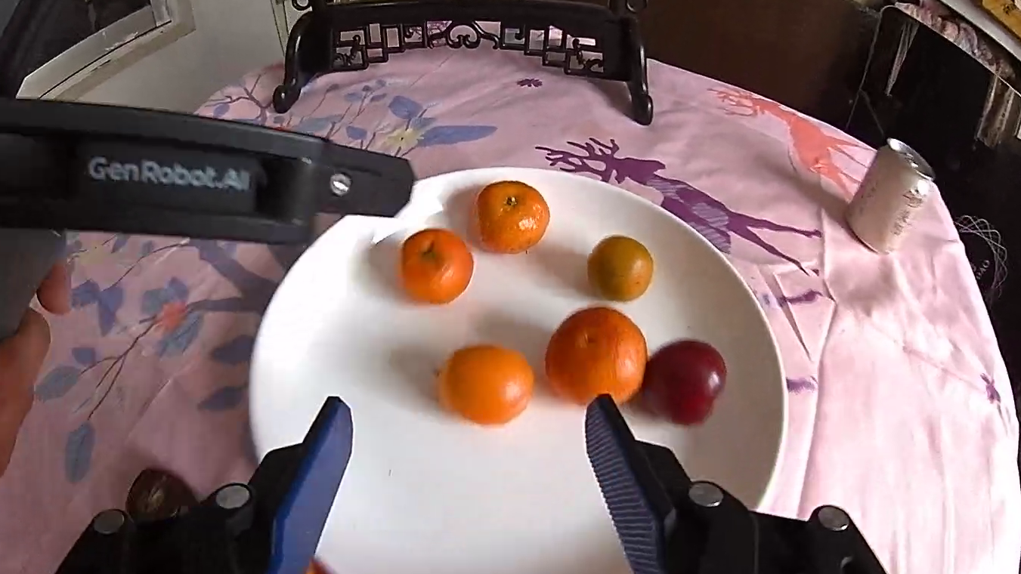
What depth would a depth sensor at the camera report for the orange? No need to be exact. -> 184 mm
20 mm wide hole, the orange pass or not
(yes/no) -> No
Which is the more faraway one, the black carved stand or the white plate? -> The black carved stand
